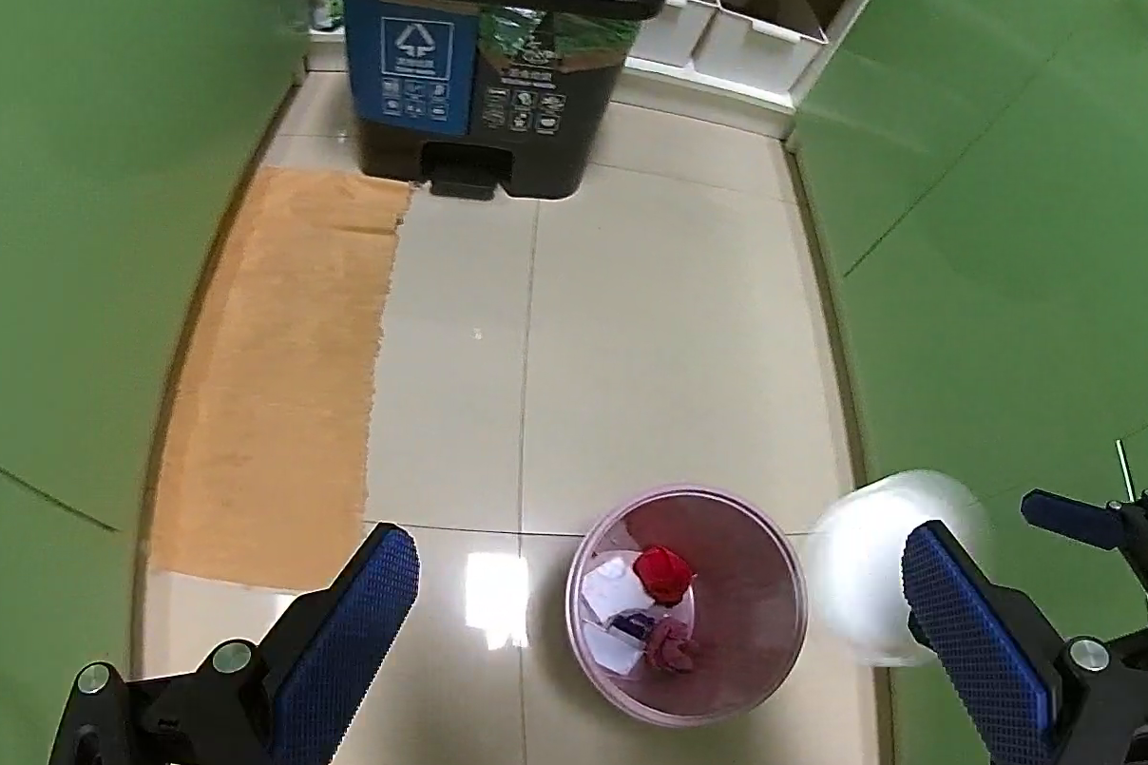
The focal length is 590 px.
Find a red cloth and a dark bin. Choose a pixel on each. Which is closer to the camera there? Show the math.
Red cloth: pixel (663, 571), depth ≈ 61.2 cm
Dark bin: pixel (494, 18), depth ≈ 54.5 cm
Depths: 54.5 < 61.2
Answer: dark bin
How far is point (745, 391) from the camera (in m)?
0.811
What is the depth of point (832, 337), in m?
0.908
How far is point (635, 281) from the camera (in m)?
0.836
